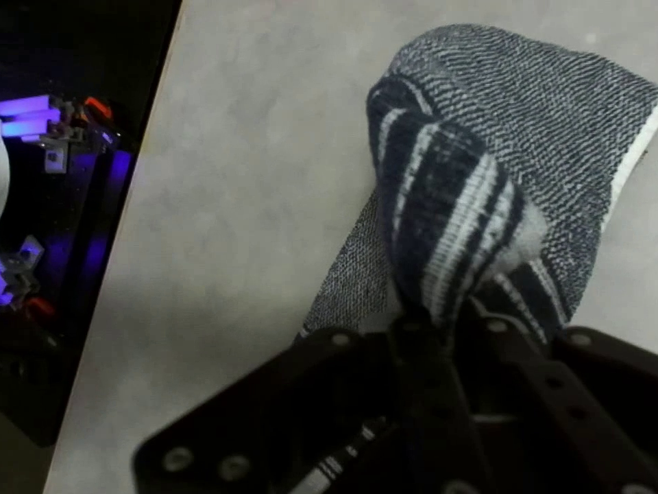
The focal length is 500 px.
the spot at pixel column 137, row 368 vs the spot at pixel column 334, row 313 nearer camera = The spot at pixel column 334, row 313.
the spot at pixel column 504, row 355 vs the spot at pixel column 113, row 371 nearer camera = The spot at pixel column 504, row 355.
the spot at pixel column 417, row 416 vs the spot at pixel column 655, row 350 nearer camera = The spot at pixel column 417, row 416.
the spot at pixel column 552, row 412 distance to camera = 88 millimetres.
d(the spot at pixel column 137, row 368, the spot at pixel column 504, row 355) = 489 millimetres.
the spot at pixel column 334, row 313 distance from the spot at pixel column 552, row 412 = 319 millimetres.
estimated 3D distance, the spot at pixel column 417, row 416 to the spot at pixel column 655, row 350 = 300 millimetres.
